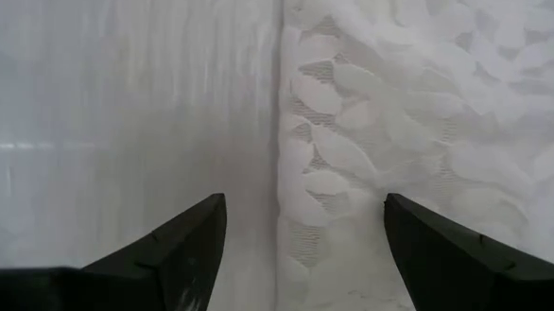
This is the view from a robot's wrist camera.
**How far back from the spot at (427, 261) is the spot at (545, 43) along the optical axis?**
Approximately 40 millimeters.

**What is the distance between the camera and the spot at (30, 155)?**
Approximately 118 millimeters.

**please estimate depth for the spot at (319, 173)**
Approximately 116 millimeters.

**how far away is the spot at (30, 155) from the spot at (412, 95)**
Approximately 149 millimeters.

